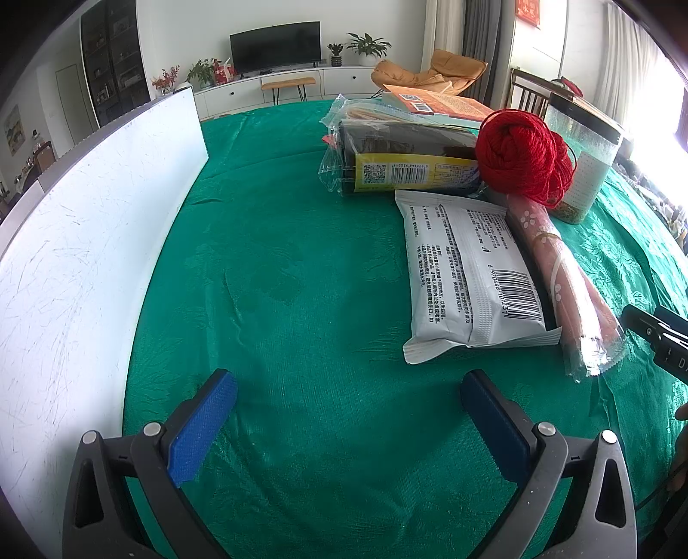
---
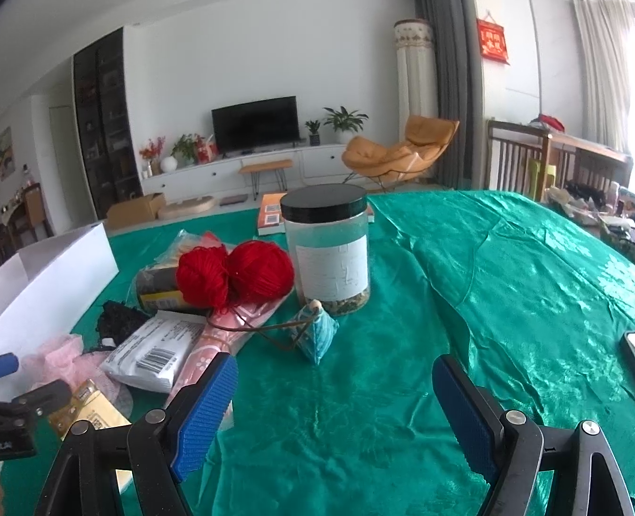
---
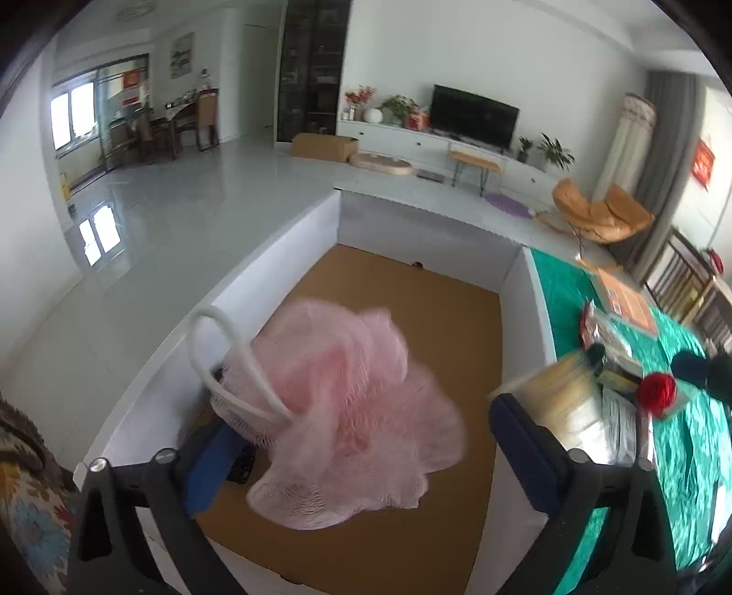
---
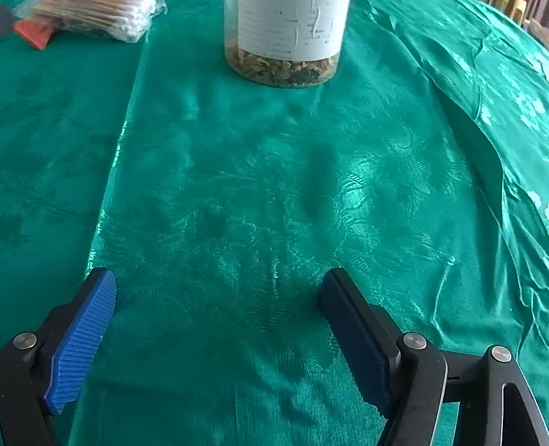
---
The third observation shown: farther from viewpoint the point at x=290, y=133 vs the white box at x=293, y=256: The point at x=290, y=133
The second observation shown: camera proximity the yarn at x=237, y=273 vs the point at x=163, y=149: The yarn at x=237, y=273
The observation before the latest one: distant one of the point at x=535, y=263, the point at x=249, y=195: The point at x=249, y=195
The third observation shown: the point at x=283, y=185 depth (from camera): 212.8 centimeters
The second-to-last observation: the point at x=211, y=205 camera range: 186.6 centimeters
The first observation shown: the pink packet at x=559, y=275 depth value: 12.1 centimeters
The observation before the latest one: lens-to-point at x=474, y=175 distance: 251.3 centimeters
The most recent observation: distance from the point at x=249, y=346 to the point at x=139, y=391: 4.2 centimeters
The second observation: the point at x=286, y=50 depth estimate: 253.0 centimeters
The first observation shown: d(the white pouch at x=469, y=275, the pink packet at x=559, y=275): 6.4 centimeters
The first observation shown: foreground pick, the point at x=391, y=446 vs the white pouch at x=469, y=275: The point at x=391, y=446
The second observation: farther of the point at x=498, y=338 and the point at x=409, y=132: The point at x=409, y=132
